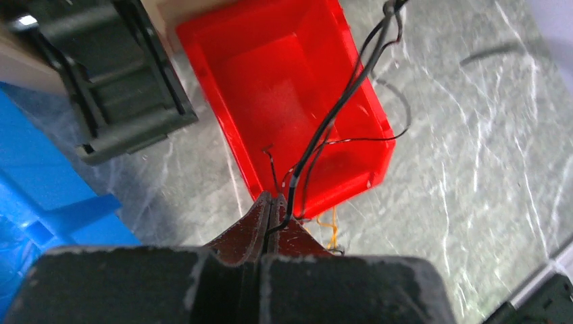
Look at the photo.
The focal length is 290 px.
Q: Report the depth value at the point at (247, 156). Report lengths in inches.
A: 8.1
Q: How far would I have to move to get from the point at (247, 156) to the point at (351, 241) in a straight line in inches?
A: 6.6
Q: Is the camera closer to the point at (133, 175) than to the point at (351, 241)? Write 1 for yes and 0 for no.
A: 1
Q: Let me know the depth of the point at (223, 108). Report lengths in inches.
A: 7.9
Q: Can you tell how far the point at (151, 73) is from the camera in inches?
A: 5.4
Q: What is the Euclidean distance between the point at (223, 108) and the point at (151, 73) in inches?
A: 2.7
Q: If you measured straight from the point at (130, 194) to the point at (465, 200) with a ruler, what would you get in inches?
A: 14.2
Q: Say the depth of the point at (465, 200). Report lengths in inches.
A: 13.4
